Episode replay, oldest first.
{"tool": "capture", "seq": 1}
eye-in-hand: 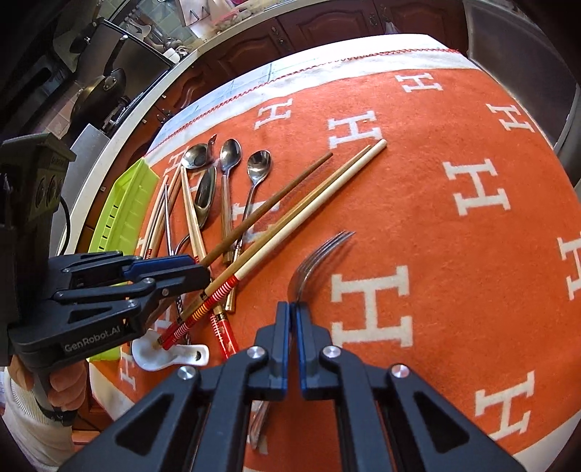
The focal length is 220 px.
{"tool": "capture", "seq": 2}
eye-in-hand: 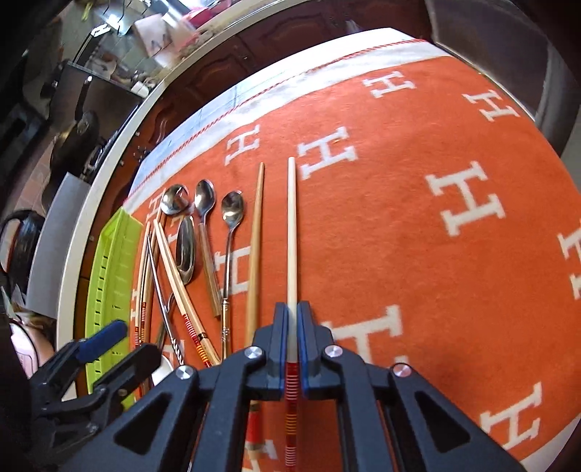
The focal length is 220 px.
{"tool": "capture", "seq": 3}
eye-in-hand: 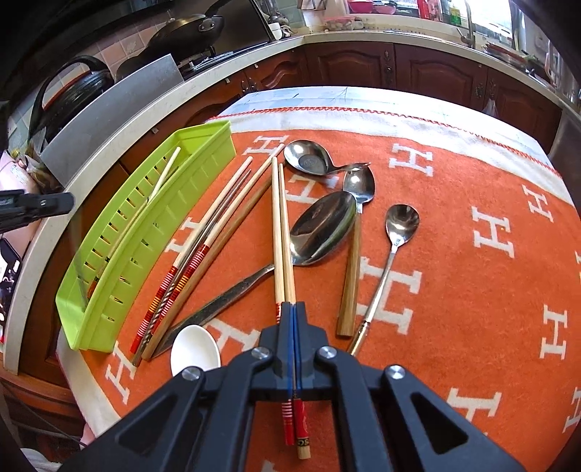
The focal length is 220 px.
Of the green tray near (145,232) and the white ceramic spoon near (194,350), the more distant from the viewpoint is the green tray.
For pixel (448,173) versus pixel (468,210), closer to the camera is pixel (468,210).
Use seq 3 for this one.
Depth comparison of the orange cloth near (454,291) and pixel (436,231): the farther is pixel (436,231).
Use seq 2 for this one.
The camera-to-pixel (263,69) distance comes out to 318 mm.
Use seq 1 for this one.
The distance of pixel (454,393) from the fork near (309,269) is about 117 mm.
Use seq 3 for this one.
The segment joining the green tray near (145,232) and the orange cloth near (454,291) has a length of 254 mm.
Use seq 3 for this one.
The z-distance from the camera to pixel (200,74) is 342 mm.
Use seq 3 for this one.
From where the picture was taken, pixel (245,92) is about 488 mm away.
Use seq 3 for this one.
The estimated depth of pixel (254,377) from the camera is 71 mm.
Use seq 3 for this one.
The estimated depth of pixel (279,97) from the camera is 365 mm.
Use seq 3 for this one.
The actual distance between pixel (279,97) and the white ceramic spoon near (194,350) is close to 442 mm.
